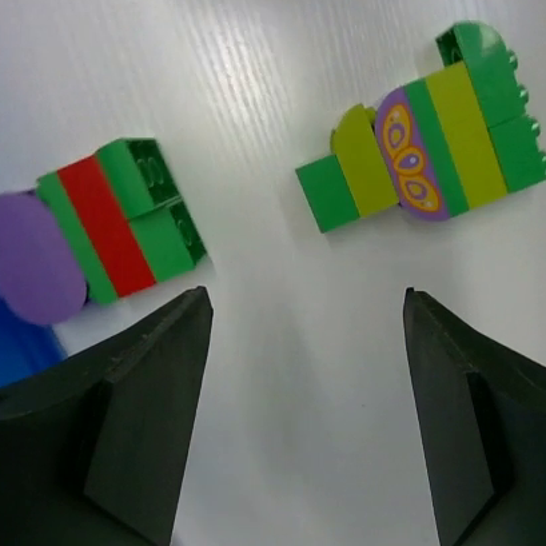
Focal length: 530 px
How big is the sideways gap from the hand to the green lego at pixel (x=132, y=164), and which way? Give it in inches.
=> I'd say 2.8 inches left.
what sideways move puts the gripper in line with the green brick at pixel (x=329, y=198)? Give it in inches.
=> About 0.3 inches right.
remaining TCP advance to the green brick at pixel (x=329, y=198)? Give it in inches.
=> Looks like 3.3 inches.
Does the TCP fall short of the green lego at pixel (x=132, y=164) after 2 inches along its heading? Yes or no?
=> yes
